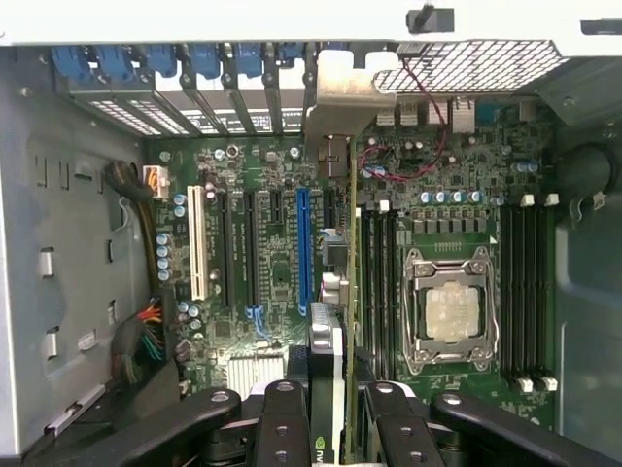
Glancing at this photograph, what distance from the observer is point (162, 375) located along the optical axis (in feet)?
0.850

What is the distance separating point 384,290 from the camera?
0.307 m

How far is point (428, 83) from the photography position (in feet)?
0.807

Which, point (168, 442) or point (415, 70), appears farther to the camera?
point (415, 70)

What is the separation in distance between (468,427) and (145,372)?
0.222 metres

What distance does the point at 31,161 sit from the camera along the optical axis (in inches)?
6.68

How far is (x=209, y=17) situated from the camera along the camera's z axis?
147 mm

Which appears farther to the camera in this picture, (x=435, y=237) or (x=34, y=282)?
(x=435, y=237)

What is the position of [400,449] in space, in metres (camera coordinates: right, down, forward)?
(0.018, 0.043, 0.077)

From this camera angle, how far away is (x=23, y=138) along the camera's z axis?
0.541 ft

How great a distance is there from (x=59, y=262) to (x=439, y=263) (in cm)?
25.7

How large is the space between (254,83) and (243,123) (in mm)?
70

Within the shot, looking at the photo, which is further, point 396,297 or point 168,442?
point 396,297

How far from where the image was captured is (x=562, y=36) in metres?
0.168

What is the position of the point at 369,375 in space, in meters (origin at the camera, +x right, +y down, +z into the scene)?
(0.019, 0.044, 0.123)

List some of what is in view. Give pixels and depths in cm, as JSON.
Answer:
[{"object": "gpu", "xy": [326, 349], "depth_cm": 12.9}, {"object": "blue latches", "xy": [160, 60], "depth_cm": 17.6}, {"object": "motherboard", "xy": [272, 262], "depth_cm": 30.4}]

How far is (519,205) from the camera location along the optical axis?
11.89 inches

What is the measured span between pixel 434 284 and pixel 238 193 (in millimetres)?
171
